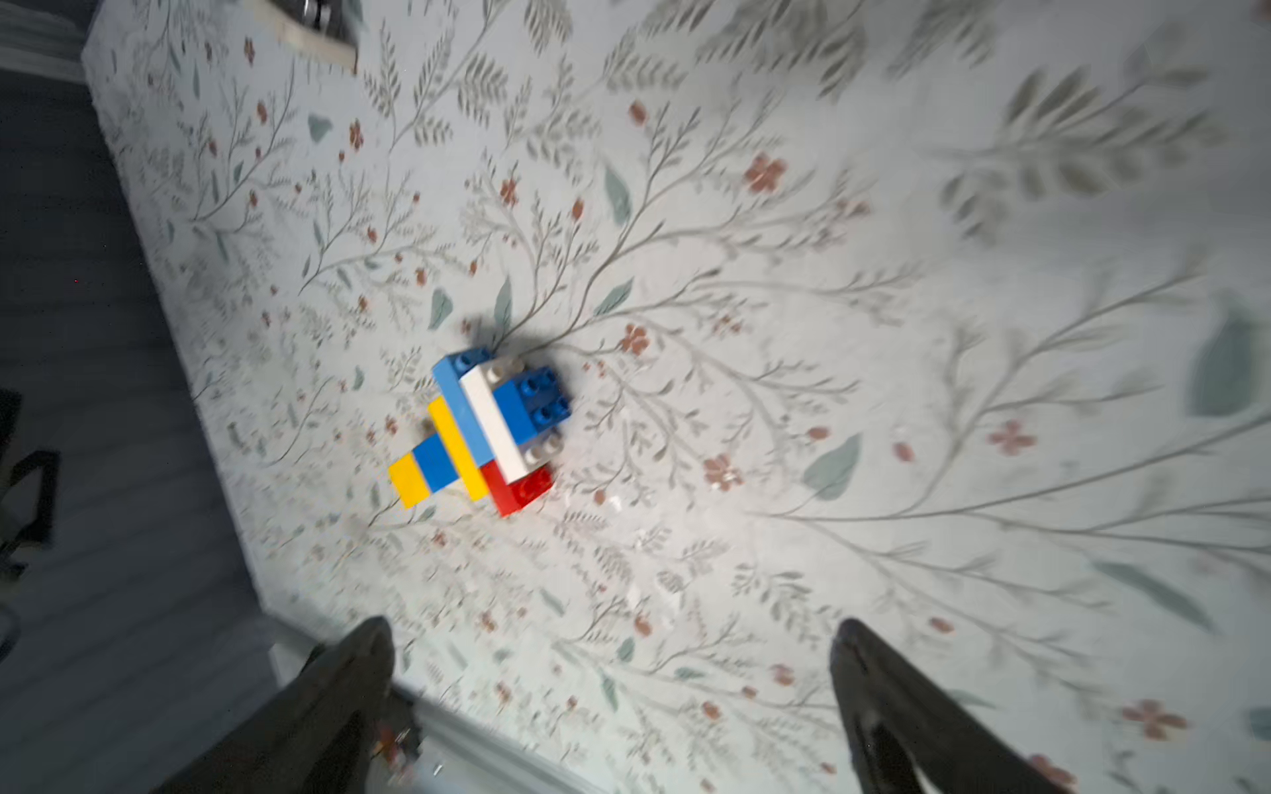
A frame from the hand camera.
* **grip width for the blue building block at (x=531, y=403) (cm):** 3.4
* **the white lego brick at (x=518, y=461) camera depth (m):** 0.246
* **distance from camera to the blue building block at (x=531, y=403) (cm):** 24.5
